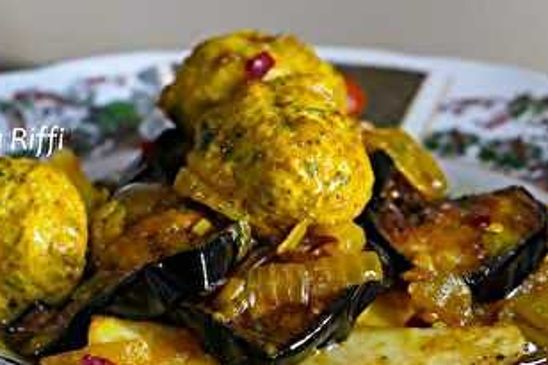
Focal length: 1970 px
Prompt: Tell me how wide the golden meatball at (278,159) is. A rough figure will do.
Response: Measured across, the golden meatball at (278,159) comes to 4 cm.

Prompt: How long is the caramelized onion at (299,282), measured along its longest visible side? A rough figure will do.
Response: The longest measurement of the caramelized onion at (299,282) is around 4 cm.

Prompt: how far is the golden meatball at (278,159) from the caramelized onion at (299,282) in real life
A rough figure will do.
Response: The Euclidean distance from the caramelized onion at (299,282) to the golden meatball at (278,159) measures 3 cm.

